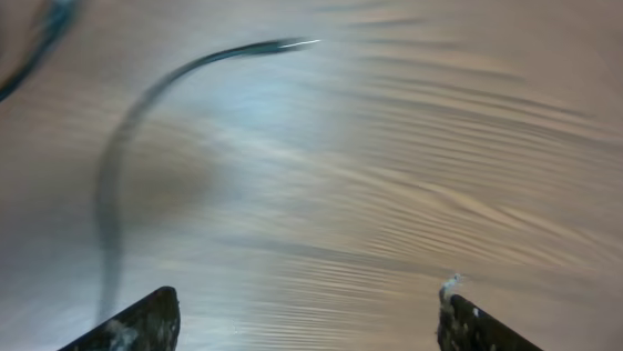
I'm trying to figure out how much farther back the surface at (522, 231) is than the surface at (96, 111). Any idea (mm)? -> 168 millimeters
Please compare the surface at (318, 33) and the surface at (425, 209) and say which is nearer to the camera. -> the surface at (318, 33)
What's the depth of the surface at (190, 221) in this frame (mm)? -> 244 millimeters
